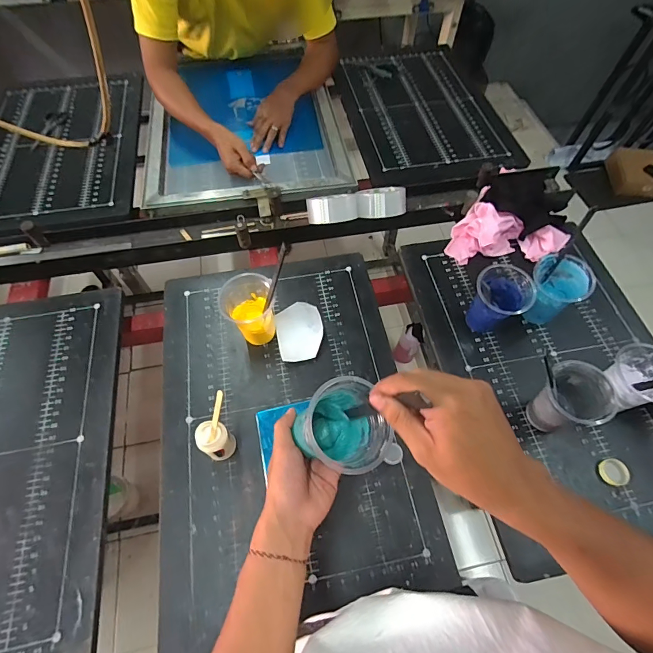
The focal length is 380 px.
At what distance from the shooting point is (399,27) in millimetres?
2015

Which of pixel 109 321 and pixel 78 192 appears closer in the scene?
pixel 109 321

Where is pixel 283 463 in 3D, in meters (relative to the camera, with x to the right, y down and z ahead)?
(-0.045, 0.142, 0.396)

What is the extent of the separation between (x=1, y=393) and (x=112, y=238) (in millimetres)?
342

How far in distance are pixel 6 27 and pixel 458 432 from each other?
2.391 meters

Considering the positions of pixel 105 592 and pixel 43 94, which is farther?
pixel 105 592

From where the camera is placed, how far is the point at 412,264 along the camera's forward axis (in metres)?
0.766

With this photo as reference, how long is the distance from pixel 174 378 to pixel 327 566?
373 millimetres

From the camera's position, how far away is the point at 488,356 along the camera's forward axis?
660mm

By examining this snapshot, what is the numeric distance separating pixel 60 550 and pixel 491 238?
0.870m

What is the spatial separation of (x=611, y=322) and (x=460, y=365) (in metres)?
0.298

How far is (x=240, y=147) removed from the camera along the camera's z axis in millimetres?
799

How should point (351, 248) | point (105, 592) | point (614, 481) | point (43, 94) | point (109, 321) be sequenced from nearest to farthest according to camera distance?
point (614, 481) → point (109, 321) → point (43, 94) → point (105, 592) → point (351, 248)

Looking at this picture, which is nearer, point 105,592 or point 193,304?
point 193,304

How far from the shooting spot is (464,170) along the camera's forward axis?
0.887 metres

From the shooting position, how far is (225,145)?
0.798 metres

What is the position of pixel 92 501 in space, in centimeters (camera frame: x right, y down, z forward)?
(-33.8, 25.4, 55.1)

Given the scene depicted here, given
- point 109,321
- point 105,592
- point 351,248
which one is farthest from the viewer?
point 351,248

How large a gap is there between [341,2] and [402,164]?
3.822ft

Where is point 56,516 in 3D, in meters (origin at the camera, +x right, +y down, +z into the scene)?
(-0.384, 0.271, 0.541)

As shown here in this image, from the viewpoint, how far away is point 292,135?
3.104 feet

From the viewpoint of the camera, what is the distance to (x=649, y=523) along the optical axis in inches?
20.78

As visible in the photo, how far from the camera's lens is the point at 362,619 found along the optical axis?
355 millimetres
